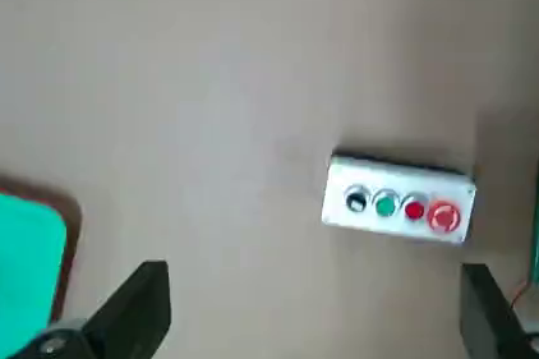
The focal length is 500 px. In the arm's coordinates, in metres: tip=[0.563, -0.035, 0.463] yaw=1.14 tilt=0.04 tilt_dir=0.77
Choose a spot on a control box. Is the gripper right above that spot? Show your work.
Control box: pixel (396, 201)
Where the gripper would land: (330, 98)
Gap right in the picture ≈ 0.074 m
Gap up in the picture ≈ -0.109 m
Picture right, in the arm's axes = (cos(yaw), sin(yaw)) = (cos(1.14), sin(1.14)) = (0.418, 0.909)
Picture up, in the arm's axes = (-sin(yaw), cos(yaw)) = (-0.909, 0.418)
Move = gap right * picture right + gap up * picture up = 0.074 * (0.418, 0.909) + (-0.109) * (-0.909, 0.418) = (0.130, 0.022) m
New position = tip + move = (0.563, -0.035) + (0.130, 0.022) = (0.693, -0.013) m
Distance to move = sqrt(0.130^2 + 0.022^2) = 0.132 m
Lined up (within 0.02 m)? 0.132 >= 0.02, so no
